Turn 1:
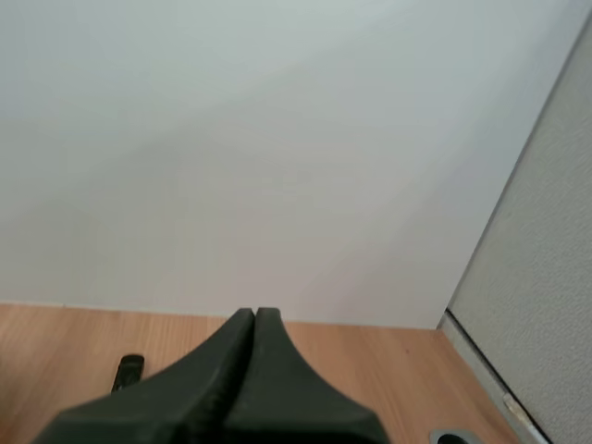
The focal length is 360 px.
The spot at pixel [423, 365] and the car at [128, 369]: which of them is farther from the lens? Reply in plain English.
Of the pair the spot at pixel [423, 365] and the car at [128, 369], the one farther out is the spot at pixel [423, 365].

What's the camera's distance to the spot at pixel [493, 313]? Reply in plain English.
The camera sees the spot at pixel [493, 313] at a depth of 21.5 inches.

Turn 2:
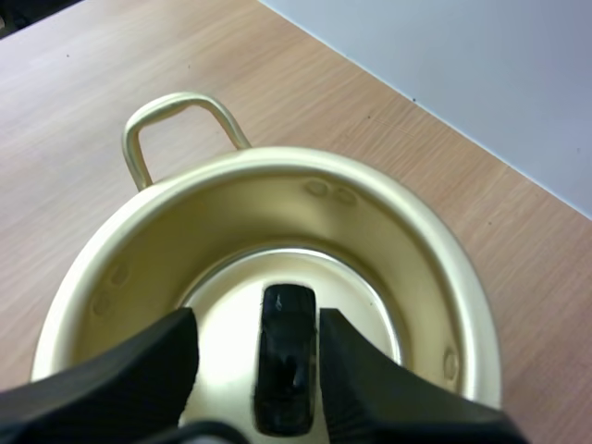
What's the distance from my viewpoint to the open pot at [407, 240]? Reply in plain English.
The open pot at [407, 240] has a depth from the camera of 5.3 inches.

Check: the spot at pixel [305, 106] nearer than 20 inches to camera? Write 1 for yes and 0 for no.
1

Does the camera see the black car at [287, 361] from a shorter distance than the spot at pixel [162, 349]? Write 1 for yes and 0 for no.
0

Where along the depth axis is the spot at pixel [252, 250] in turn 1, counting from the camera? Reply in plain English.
The range from the camera to the spot at pixel [252, 250] in turn 1 is 20.3 inches.

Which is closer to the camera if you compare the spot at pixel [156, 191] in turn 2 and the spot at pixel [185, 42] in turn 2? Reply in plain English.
From the camera's viewpoint, the closer of the spot at pixel [156, 191] in turn 2 and the spot at pixel [185, 42] in turn 2 is the spot at pixel [156, 191] in turn 2.

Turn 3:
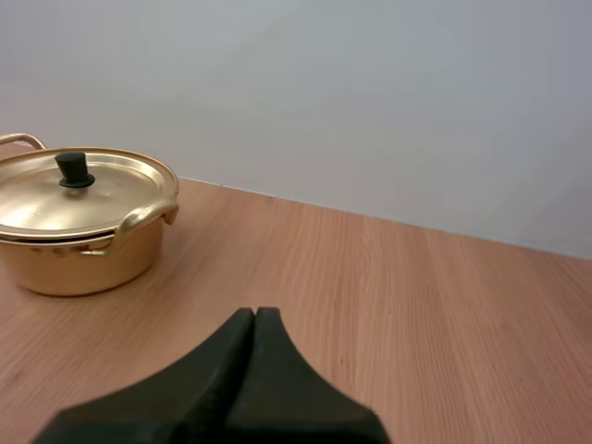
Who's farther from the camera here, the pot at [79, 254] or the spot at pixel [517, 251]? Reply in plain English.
Comparing the pot at [79, 254] with the spot at pixel [517, 251], the object at greater depth is the spot at pixel [517, 251].

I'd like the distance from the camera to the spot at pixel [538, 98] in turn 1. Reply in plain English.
The depth at the spot at pixel [538, 98] in turn 1 is 18.9 inches.

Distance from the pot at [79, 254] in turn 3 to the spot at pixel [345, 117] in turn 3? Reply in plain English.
The spot at pixel [345, 117] in turn 3 and the pot at [79, 254] in turn 3 sit about 12.5 inches from each other.

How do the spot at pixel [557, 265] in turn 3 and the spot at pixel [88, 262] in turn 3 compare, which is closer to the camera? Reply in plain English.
Of the spot at pixel [557, 265] in turn 3 and the spot at pixel [88, 262] in turn 3, the shallower in depth is the spot at pixel [88, 262] in turn 3.

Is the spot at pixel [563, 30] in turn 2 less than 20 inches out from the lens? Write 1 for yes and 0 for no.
1

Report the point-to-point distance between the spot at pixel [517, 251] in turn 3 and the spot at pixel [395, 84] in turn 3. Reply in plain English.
The distance of the spot at pixel [517, 251] in turn 3 from the spot at pixel [395, 84] in turn 3 is about 10.6 inches.

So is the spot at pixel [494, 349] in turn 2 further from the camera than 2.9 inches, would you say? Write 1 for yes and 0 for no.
1

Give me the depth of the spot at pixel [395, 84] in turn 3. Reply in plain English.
The distance from the camera to the spot at pixel [395, 84] in turn 3 comes out to 16.0 inches.

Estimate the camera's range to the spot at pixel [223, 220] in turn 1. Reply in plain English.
In camera coordinates, the spot at pixel [223, 220] in turn 1 has a depth of 19.1 inches.

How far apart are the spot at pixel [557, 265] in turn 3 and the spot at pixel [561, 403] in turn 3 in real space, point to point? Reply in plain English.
The Euclidean distance from the spot at pixel [557, 265] in turn 3 to the spot at pixel [561, 403] in turn 3 measures 9.2 inches.

